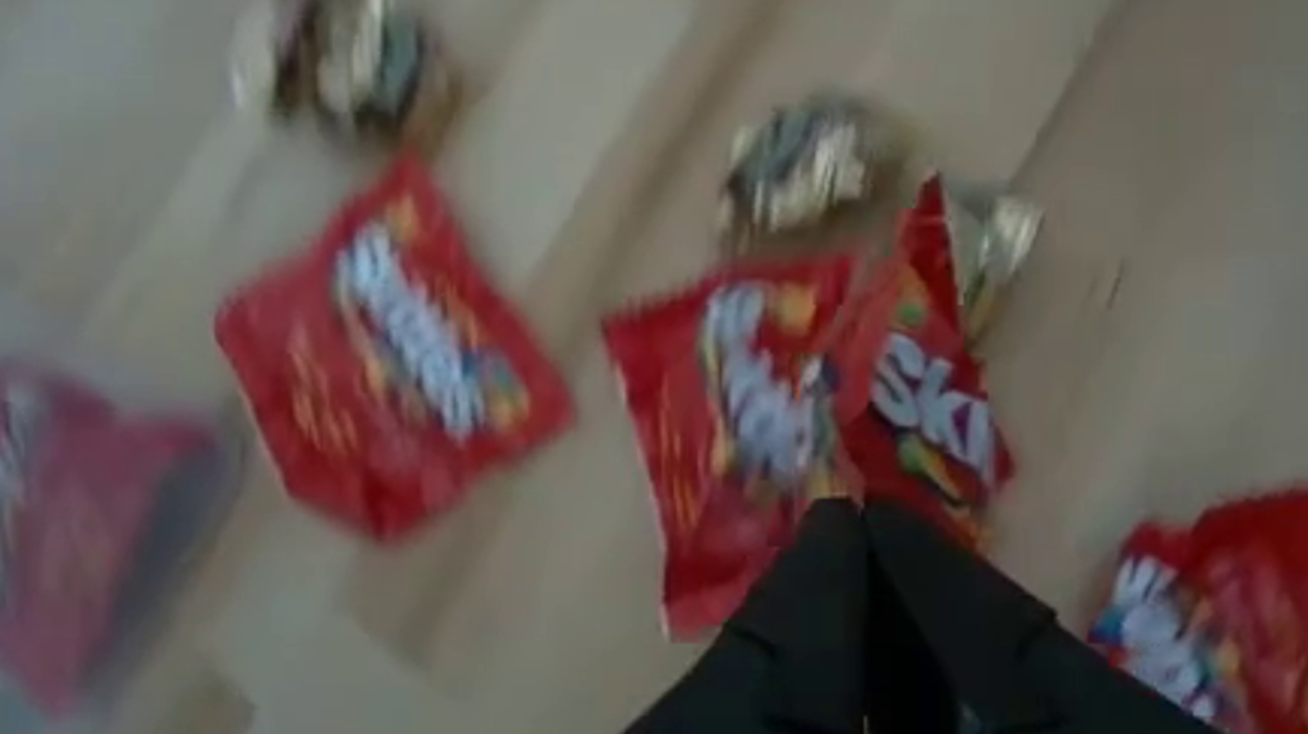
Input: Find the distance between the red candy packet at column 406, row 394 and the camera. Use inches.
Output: 9.1
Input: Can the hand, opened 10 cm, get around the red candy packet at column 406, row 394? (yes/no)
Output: Yes
